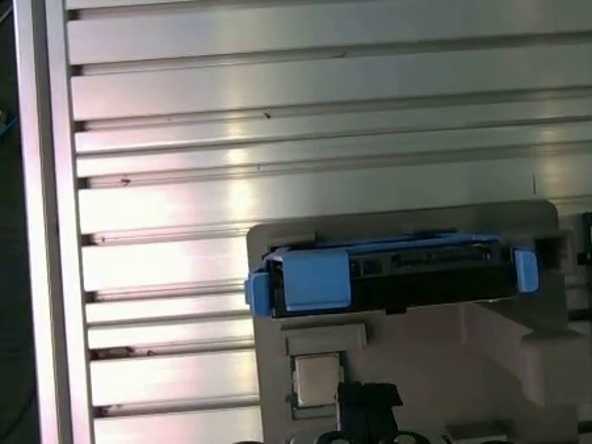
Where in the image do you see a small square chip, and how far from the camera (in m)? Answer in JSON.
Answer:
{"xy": [317, 378], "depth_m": 0.349}

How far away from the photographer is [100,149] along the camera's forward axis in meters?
0.374

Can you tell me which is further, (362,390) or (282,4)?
(282,4)

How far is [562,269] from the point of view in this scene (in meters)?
0.324

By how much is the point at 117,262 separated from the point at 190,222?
2.29 inches

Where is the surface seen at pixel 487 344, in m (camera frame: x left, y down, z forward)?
(-0.115, 0.073, 0.305)

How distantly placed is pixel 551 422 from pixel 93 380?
320 mm

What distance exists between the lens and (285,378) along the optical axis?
357 millimetres

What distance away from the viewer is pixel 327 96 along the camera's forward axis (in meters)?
0.365

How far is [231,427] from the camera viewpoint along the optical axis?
1.208 ft

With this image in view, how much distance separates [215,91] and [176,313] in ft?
0.518

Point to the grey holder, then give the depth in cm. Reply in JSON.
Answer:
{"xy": [464, 357], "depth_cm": 35.4}

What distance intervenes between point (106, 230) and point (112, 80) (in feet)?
0.346

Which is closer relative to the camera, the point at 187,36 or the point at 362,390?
the point at 362,390

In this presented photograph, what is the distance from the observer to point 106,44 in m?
0.373

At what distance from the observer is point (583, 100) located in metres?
0.357

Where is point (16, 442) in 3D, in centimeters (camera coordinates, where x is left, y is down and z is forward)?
(63.4, 50.0, 123.0)

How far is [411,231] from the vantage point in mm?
357

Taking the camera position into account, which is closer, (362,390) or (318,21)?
(362,390)
